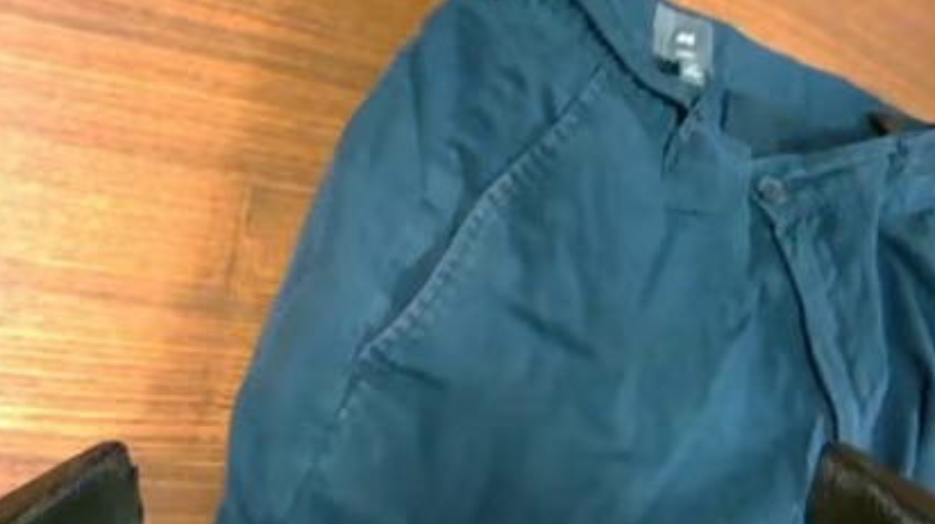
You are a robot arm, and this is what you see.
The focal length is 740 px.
Suppose a camera move to centre the button at (775, 191) is too small. Which side of centre will the button at (775, 191) still be on, left or right?
Options: left | right
Answer:
right
Drag the button at (775, 191) horizontally toward the nearest side edge of the frame. Which of its sides is at the front, left or right?
Options: right | left
Answer:
right
